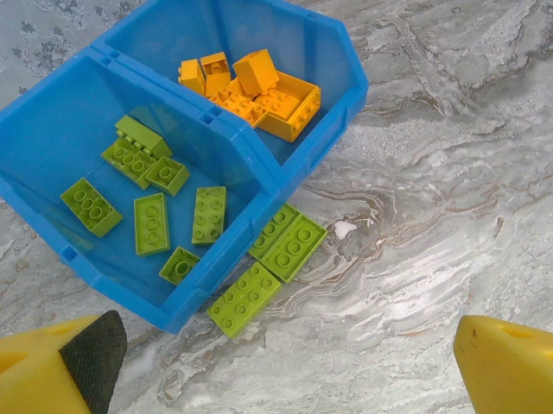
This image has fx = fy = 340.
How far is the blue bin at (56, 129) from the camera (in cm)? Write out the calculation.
Physical size ≈ 24.7 cm
Edges: (85, 49), (280, 206)
Size in the image = √((280 - 85)² + (206 - 49)²) = 250 px
Distance = focal length · physical size / size in the image = 340 · 24.7 / 250 = 33.6 cm
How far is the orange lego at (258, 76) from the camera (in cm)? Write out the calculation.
Physical size ≈ 4.3 cm
Edges: (248, 54), (265, 91)
Size in the image = √((265 - 248)² + (91 - 54)²) = 41 px
Distance = focal length · physical size / size in the image = 340 · 4.3 / 41 = 35.7 cm
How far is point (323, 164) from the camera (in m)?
0.378
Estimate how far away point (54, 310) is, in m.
0.331
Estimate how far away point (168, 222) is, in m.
0.351
